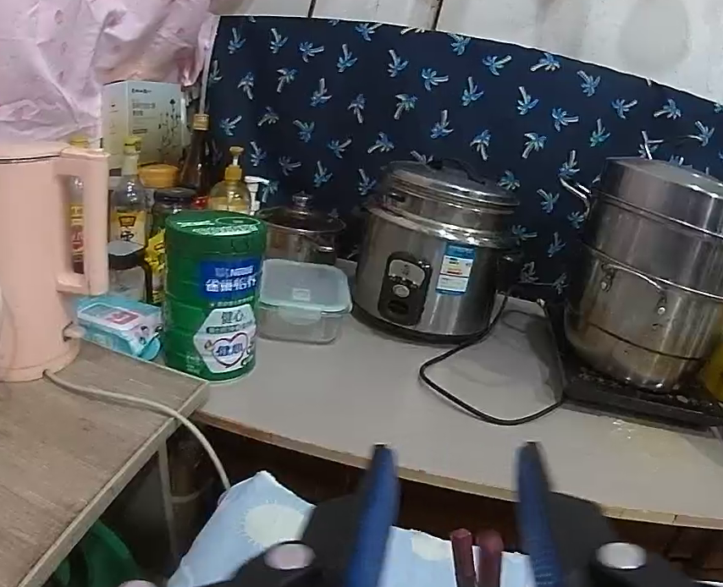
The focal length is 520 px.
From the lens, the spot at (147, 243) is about 0.814 m away.
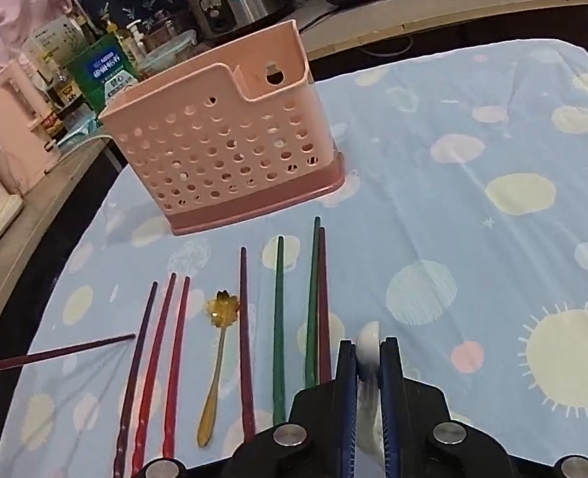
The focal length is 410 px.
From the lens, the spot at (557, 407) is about 0.166 m away.
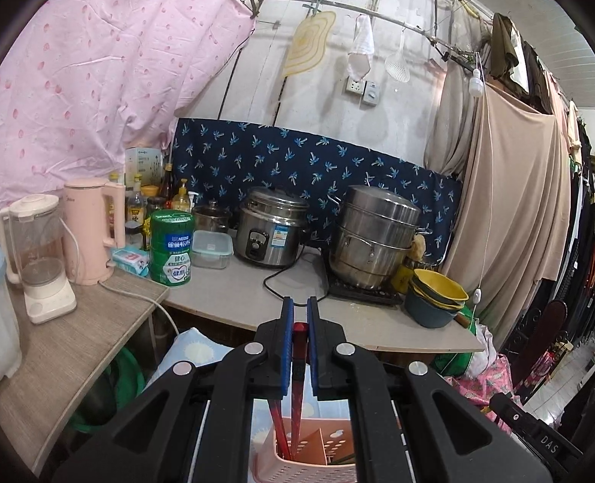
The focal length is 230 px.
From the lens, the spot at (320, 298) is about 0.705 m away.
